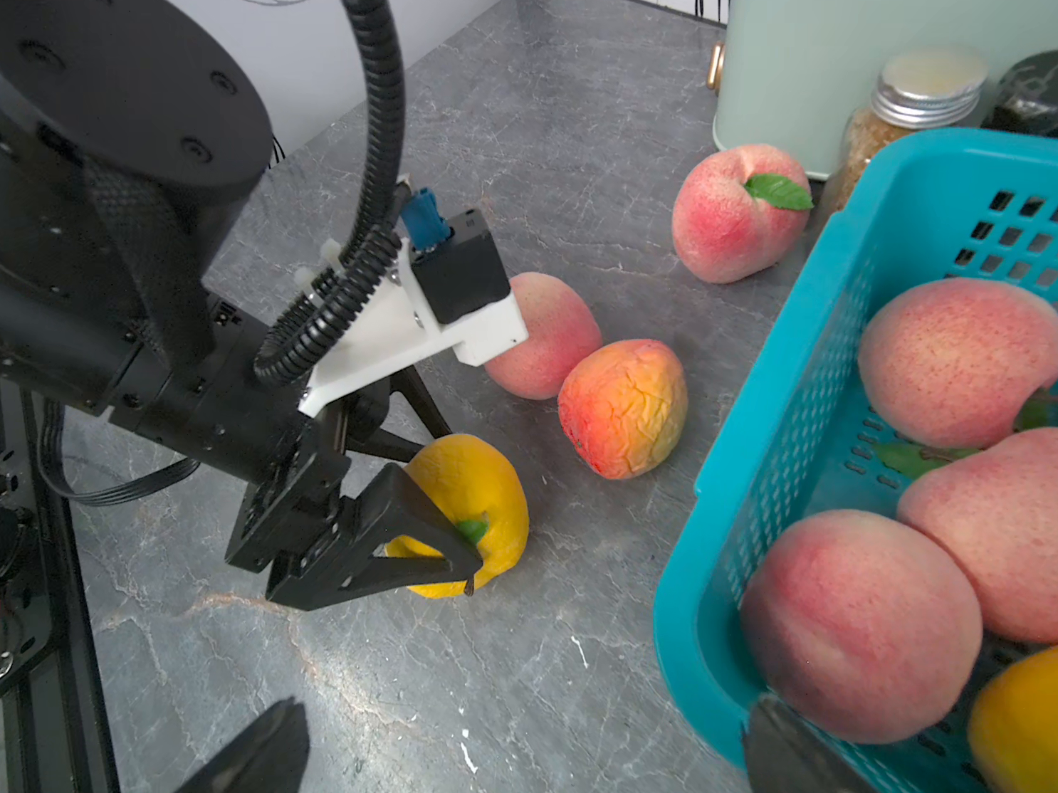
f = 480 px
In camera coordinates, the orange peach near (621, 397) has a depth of 238 millimetres.
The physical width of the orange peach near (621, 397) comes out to 66 millimetres.
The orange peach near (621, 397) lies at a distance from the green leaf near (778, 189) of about 152 millimetres.
